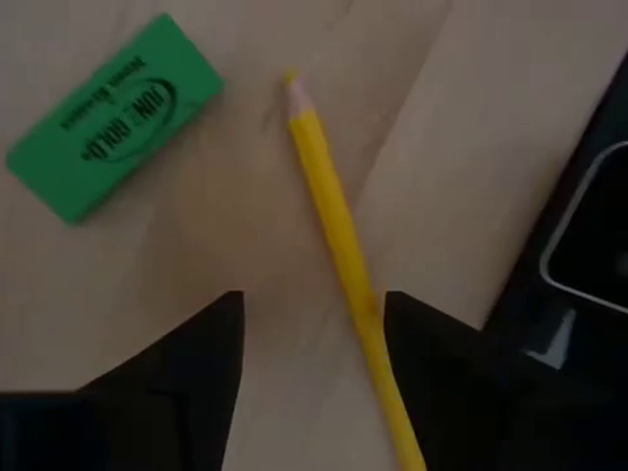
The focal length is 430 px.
<question>What is the depth value of the long yellow pencil?</question>
<answer>It's about 107 millimetres away.</answer>
<question>How far would I have to move to get from the long yellow pencil at (x=306, y=128) to the green eraser at (x=100, y=135) in a straight line?</question>
<answer>Around 49 millimetres, point to point.</answer>
<question>Whats the length of the green eraser</question>
<answer>I'd put the green eraser at 49 millimetres.</answer>
